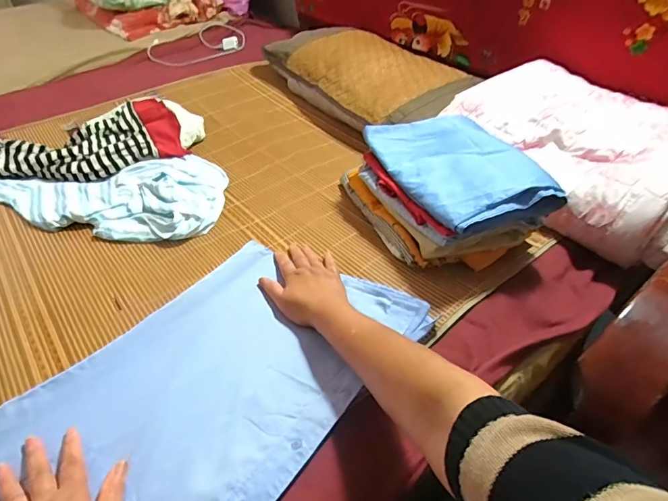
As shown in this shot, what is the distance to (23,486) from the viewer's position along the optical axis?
38.6 cm

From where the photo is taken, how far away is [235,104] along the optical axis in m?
1.079

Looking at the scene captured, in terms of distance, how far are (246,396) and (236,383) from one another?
0.075 ft

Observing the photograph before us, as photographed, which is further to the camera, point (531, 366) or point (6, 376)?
point (531, 366)

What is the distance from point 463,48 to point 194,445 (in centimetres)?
107.7

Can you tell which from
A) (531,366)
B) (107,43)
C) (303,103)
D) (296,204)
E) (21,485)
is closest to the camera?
(21,485)

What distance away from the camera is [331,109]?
3.353 feet

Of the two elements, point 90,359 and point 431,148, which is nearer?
point 90,359

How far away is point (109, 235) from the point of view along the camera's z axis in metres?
0.675

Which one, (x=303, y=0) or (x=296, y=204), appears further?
(x=303, y=0)

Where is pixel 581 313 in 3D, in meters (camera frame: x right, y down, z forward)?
(0.338, 0.087, 0.634)

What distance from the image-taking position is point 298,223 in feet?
2.485

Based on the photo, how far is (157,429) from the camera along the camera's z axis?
0.446 meters

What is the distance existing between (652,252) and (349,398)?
48.6cm

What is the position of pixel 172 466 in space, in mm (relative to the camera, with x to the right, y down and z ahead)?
(-161, 216, 417)

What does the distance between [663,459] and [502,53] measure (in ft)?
2.828

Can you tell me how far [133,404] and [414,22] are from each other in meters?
1.126

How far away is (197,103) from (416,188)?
0.687 meters

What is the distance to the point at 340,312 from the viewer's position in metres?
0.523

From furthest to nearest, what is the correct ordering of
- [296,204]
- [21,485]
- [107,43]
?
[107,43] > [296,204] > [21,485]

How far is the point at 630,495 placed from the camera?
244 mm

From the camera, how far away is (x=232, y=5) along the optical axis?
152.3 cm

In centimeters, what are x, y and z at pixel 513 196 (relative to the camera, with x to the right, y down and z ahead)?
(23.4, -7.0, 59.6)
